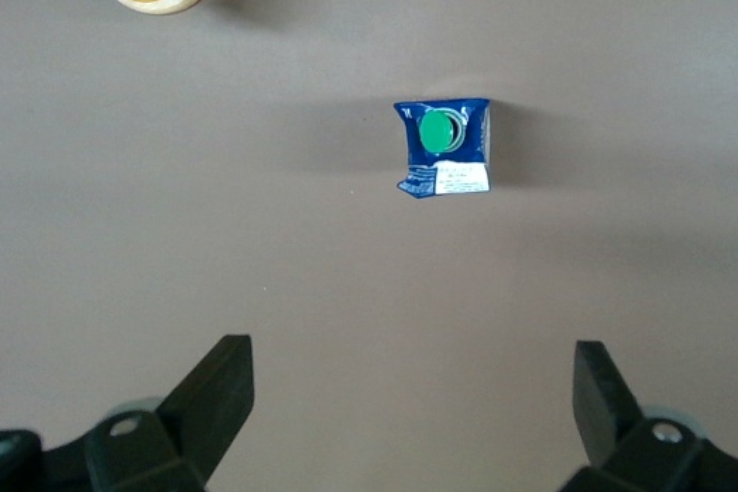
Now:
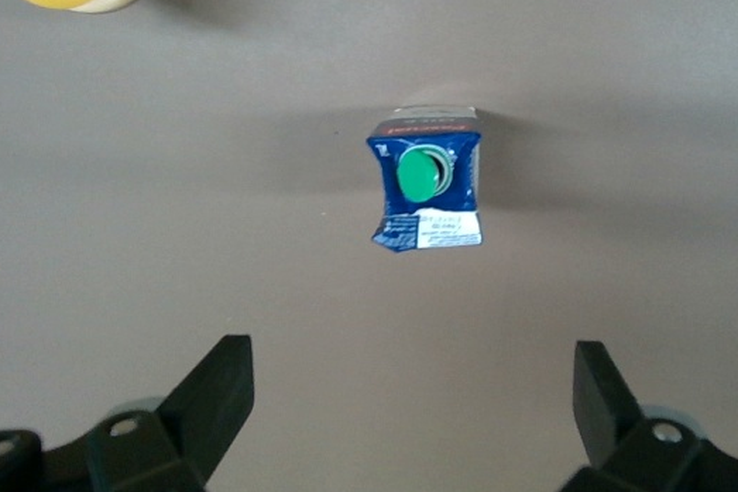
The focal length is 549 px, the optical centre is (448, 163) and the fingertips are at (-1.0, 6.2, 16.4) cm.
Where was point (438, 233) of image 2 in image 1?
[452, 181]
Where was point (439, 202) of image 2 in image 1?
[454, 156]
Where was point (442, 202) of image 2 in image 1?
[456, 156]
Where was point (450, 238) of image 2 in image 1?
[463, 186]
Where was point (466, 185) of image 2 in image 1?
[476, 141]
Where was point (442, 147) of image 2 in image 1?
[457, 110]
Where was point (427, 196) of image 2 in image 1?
[444, 148]
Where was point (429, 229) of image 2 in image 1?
[445, 178]
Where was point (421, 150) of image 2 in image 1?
[439, 111]
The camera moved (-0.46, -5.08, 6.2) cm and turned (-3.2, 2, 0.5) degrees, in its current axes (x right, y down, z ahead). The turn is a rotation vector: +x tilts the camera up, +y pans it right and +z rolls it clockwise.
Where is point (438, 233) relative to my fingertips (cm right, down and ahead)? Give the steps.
In image 1: (452, 181)
Lens distortion: small
Without the rotation = (452, 181) rotated by (3.2, -2, -0.5) degrees = (433, 150)
Shift in y = 150 − 233 = -83 px
Pixels from centre = 150 − 163 = -13 px
Depth = (focal length × move down − pixels from centre × move ahead) / shift = (549 × (-5.08) − (-13) × 6.2) / (-83) = (-2788.92 − (-80.6)) / (-83) = -2708.32 / (-83) = 32.6 cm
Right of the camera = (x − centre x) × depth / focal length = (438 − 448) × 32.6 / 549 = -0.6 cm
Down from the camera = (y − centre y) × depth / focal length = (233 − 163) × 32.6 / 549 = 4.2 cm
Offset = (right, down, depth) − fingertips = (-0.6, 4.2, 32.6) − (-1.0, 6.2, 16.4) = (0.4, -2.0, 16.2) cm
Would the fingertips close on that exact spot? no
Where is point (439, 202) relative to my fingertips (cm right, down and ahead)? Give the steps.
In image 1: (454, 156)
Lens distortion: small
Without the rotation = (454, 156) rotated by (3.2, -2, -0.5) degrees = (435, 125)
Shift in y = 125 − 202 = -77 px
Pixels from centre = 125 − 163 = -38 px
Depth = (focal length × move down − pixels from centre × move ahead) / shift = (549 × (-5.08) − (-38) × 6.2) / (-77) = (-2788.92 − (-235.6)) / (-77) = -2553.32 / (-77) = 33.2 cm
Right of the camera = (x − centre x) × depth / focal length = (439 − 448) × 33.2 / 549 = -0.5 cm
Down from the camera = (y − centre y) × depth / focal length = (202 − 163) × 33.2 / 549 = 2.4 cm
Offset = (right, down, depth) − fingertips = (-0.5, 2.4, 33.2) − (-1.0, 6.2, 16.4) = (0.5, -3.8, 16.8) cm
Would the fingertips close on that exact spot? no
